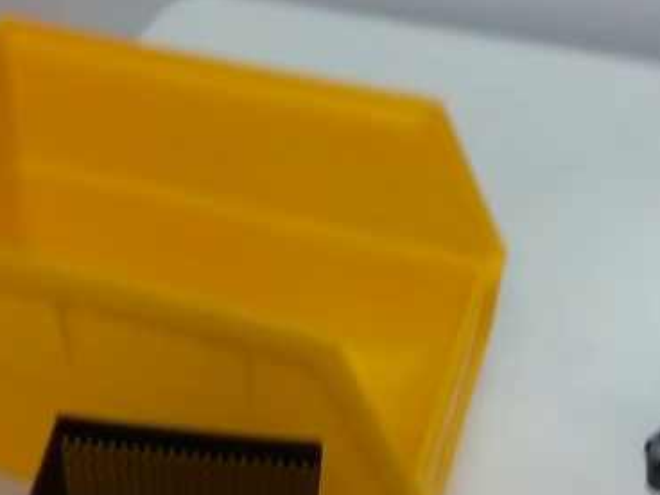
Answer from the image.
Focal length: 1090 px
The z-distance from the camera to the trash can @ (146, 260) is 484 mm.
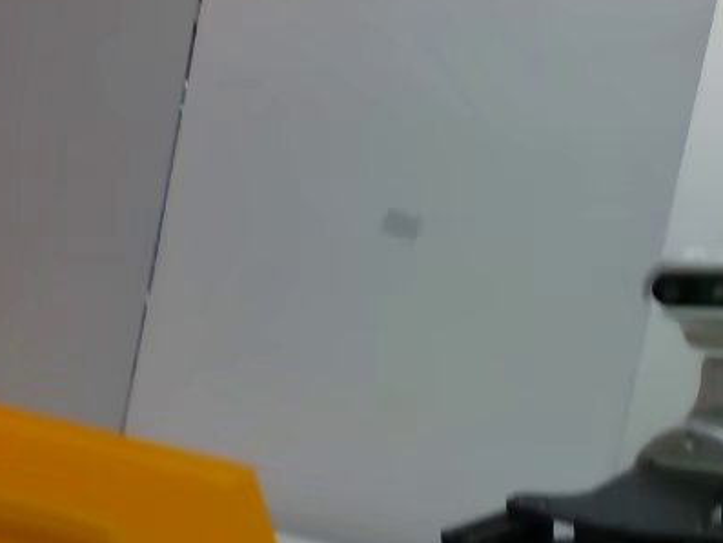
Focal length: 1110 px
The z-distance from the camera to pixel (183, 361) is 946 mm.
